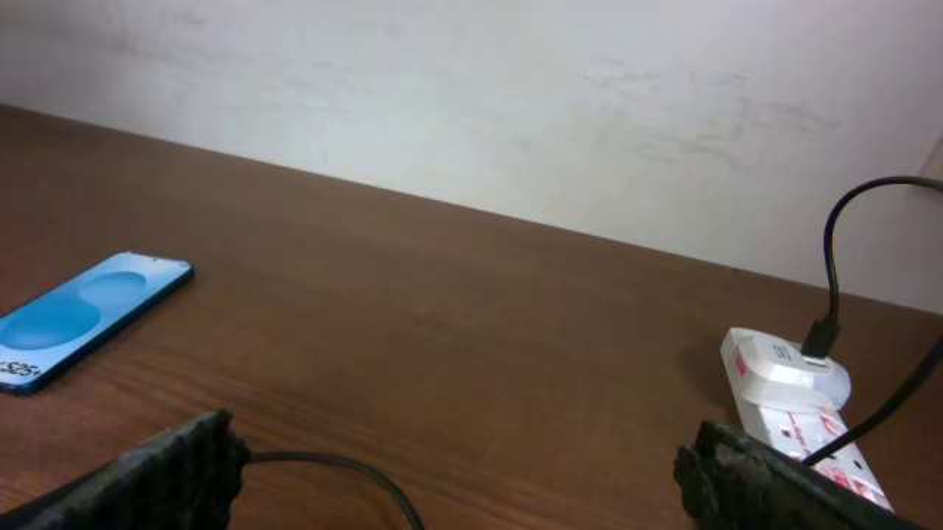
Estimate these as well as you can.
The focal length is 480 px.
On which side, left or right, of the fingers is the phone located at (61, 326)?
I'd say left.

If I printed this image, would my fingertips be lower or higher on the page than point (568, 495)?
In the image, the fingertips appear higher than point (568, 495).

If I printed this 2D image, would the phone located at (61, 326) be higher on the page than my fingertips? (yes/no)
Yes.

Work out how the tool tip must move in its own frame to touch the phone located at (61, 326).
You'd move 287 mm left, 107 mm down and 210 mm forward.

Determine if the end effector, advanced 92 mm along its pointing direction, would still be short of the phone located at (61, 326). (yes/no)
Yes

